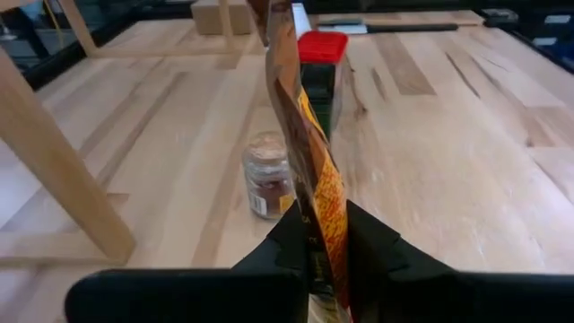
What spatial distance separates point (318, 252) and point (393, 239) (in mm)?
19

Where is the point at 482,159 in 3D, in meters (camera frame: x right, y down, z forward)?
(0.175, -0.006, 0.262)

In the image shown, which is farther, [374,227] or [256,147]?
[256,147]

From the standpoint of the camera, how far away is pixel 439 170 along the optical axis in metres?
0.254

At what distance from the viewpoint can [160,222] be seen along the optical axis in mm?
223

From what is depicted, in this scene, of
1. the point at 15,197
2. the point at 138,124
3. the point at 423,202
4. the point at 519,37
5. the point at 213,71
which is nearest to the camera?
the point at 423,202

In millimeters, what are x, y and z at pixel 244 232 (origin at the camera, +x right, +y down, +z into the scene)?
(-33, 49, 213)

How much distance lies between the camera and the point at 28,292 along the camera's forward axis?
0.602 ft

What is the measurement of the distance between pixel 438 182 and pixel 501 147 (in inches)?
3.48

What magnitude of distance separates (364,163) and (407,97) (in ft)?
0.457

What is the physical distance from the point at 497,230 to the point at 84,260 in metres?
0.288

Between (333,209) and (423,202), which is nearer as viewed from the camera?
(333,209)

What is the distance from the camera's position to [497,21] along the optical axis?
525 millimetres

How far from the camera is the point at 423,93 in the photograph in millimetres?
353

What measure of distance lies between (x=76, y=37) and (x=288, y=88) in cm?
60.4

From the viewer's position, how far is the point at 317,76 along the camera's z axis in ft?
0.706

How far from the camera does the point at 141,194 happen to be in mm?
246

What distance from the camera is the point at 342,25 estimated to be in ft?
1.784

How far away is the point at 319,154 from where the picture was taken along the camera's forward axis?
71 millimetres

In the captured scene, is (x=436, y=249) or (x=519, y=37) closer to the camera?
(x=436, y=249)

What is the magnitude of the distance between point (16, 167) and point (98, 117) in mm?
94

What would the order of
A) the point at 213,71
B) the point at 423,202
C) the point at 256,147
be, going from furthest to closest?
the point at 213,71, the point at 423,202, the point at 256,147

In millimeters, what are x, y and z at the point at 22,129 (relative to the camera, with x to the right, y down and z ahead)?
(-115, -15, 124)
